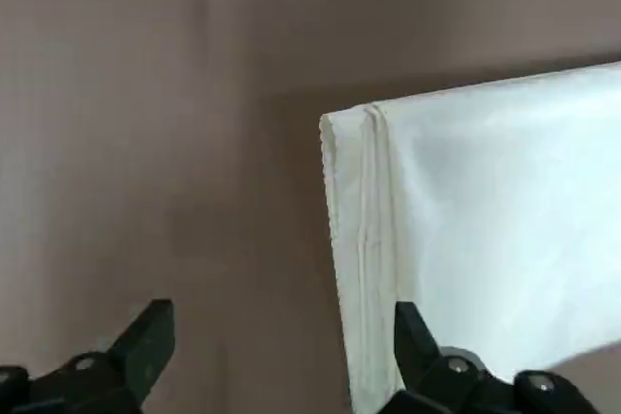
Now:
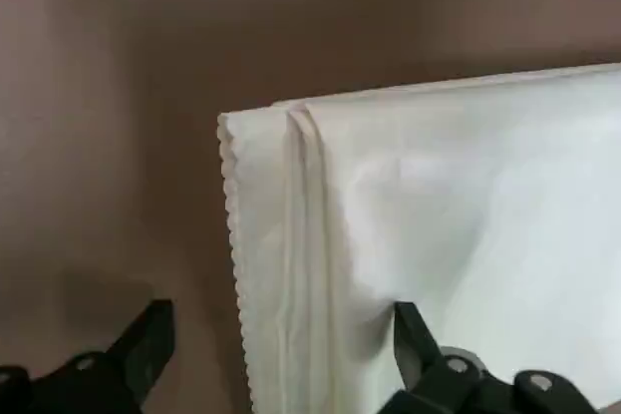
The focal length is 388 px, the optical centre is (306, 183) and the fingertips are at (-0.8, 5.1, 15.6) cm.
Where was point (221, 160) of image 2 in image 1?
[321, 142]
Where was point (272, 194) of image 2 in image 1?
[354, 161]
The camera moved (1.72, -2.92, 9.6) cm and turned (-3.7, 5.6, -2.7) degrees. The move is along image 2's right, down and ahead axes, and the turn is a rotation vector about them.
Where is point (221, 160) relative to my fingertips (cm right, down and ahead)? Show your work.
Match in image 1: (321, 142)
Lens distortion: small
Without the rotation = (321, 142) rotated by (3.7, -5.6, 2.7) degrees = (286, 116)
Disparity in x = 286 - 221 = 65 px
Pixels from centre = 286 - 306 = -20 px
Depth = (focal length * move right - pixels from centre * move ahead) / disparity = (388 * 1.72 - (-20) * 9.6) / 65 = (667.36 - (-192)) / 65 = 859.36 / 65 = 13.2 cm
Right of the camera = (x - centre x) * depth / focal length = (221 - 306) * 13.2 / 388 = -2.9 cm
Down from the camera = (y - centre y) * depth / focal length = (160 - 183) * 13.2 / 388 = -0.8 cm
Offset = (right, down, depth) - fingertips = (-2.9, -0.8, 13.2) - (-0.8, 5.1, 15.6) = (-2.1, -5.9, -2.4) cm
If I closed now, would that point be between the fingertips? no
